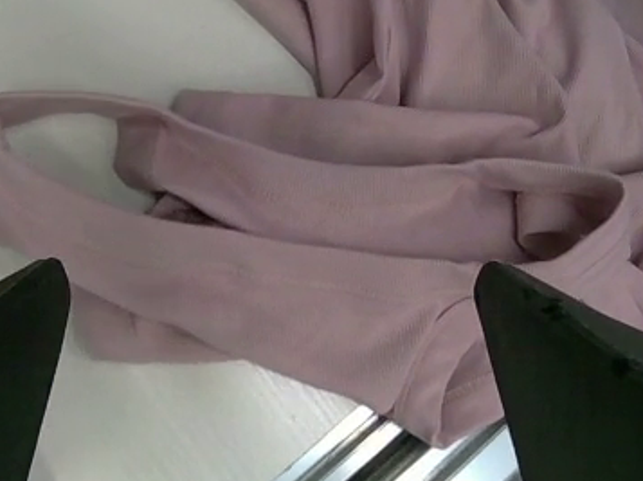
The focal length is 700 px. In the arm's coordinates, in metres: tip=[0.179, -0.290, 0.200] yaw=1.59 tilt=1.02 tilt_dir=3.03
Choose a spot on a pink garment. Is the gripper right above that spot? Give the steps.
Pink garment: pixel (503, 116)
Going straight down, the gripper lands at: (203, 290)
Error right in the image ~ 0.149 m
Error up in the image ~ 0.089 m
Image right, in the arm's axes = (cos(yaw), sin(yaw)) = (cos(1.59), sin(1.59)) = (-0.019, 1.000)
Image up, in the arm's axes = (-sin(yaw), cos(yaw)) = (-1.000, -0.019)
Move = error right * image right + error up * image up = 0.149 * (-0.019, 1.000) + 0.089 * (-1.000, -0.019) = (-0.092, 0.147) m
New position = tip + move = (0.179, -0.290) + (-0.092, 0.147) = (0.087, -0.143) m
Length of the move = sqrt((-0.092)**2 + 0.147**2) = 0.173 m
Lined up (within 0.02 m)? 0.173 >= 0.02, so no
